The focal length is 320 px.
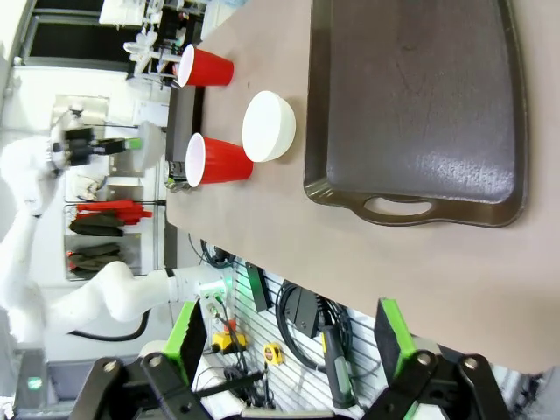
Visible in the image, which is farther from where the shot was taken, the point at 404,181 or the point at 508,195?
the point at 404,181

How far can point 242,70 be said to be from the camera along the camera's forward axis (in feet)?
2.082

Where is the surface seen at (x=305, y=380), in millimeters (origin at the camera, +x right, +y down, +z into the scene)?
(52, 399, 707)

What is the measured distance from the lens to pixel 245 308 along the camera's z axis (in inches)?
37.06

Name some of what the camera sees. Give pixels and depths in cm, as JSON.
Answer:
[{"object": "white bowl", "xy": [269, 127], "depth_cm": 46.6}]

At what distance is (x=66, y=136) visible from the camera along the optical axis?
0.565 metres

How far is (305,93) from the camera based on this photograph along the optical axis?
46.2 cm

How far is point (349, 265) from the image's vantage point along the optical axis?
0.400 m

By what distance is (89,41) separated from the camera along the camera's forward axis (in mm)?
2911

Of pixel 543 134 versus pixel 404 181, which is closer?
pixel 543 134

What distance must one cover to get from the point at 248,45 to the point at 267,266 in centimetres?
46.1

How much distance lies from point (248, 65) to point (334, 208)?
1.270 ft

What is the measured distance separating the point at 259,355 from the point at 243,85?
0.737m

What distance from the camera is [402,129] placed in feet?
1.061

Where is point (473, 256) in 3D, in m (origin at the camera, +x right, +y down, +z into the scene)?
(0.179, 0.038, 0.262)

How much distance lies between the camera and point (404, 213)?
0.326 metres

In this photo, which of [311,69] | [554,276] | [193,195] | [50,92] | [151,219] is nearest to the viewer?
[554,276]

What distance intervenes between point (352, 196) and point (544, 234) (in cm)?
22.9
